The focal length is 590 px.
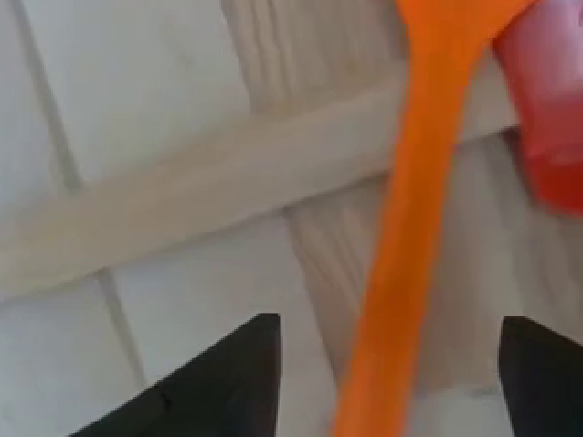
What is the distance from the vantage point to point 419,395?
12.7cm

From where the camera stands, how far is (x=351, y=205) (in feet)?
0.41

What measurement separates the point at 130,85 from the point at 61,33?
19 mm

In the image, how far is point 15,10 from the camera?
0.454 ft

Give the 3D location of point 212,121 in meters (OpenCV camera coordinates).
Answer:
(-0.017, -0.021, 0.131)

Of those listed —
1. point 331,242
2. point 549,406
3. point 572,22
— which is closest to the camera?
point 549,406

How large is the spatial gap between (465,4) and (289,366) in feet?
0.27

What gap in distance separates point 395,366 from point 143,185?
0.223ft

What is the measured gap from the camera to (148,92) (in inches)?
5.26

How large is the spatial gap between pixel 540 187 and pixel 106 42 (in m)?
0.10

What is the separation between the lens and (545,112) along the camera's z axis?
110 mm

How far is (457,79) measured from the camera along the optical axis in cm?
10.7

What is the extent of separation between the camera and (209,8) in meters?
0.13

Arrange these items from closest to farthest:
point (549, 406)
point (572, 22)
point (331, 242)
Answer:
point (549, 406) → point (572, 22) → point (331, 242)

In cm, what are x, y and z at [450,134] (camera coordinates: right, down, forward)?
(3.0, -1.6, 11.1)

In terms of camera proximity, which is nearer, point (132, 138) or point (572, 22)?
point (572, 22)

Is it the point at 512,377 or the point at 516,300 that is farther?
the point at 516,300

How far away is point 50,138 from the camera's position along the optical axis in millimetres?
140

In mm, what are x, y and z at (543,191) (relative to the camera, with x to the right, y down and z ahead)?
(50, -5, 113)

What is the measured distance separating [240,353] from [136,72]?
7.5cm

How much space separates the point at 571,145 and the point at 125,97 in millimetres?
94

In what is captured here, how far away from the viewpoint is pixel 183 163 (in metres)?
0.13

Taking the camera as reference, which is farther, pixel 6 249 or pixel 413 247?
pixel 6 249
